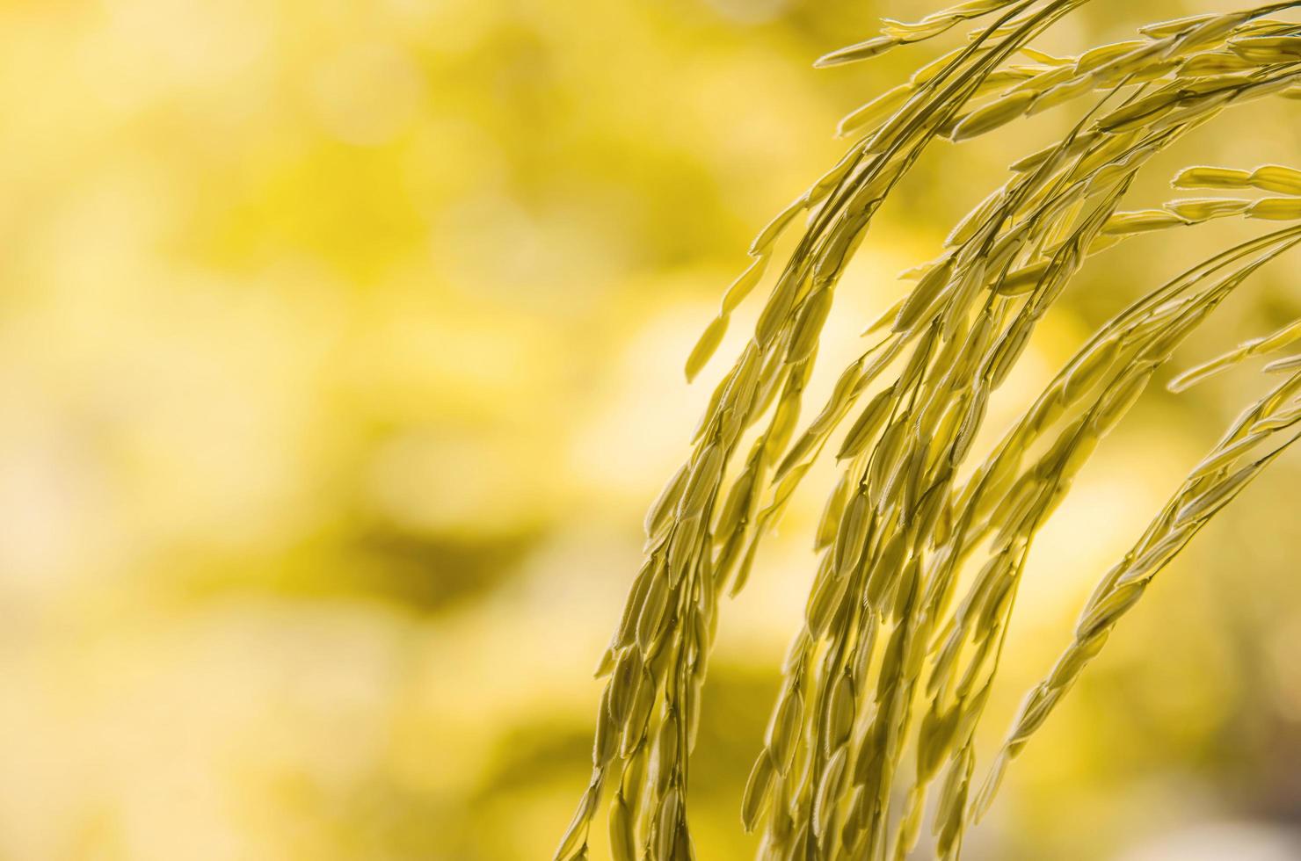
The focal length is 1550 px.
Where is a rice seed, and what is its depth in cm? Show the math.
Location: (856, 52)
Endpoints: (813, 64), (897, 39)
Span in the image = √((897 - 813)² + (64 - 39)²) = 88 px
Actual span ≈ 1.0 cm
Depth = focal length × actual span / span in the image = 1550 × 1.0 / 88 = 17.6 cm
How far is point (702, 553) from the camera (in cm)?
17.3
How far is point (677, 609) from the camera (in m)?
0.170
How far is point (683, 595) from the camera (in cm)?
17.1
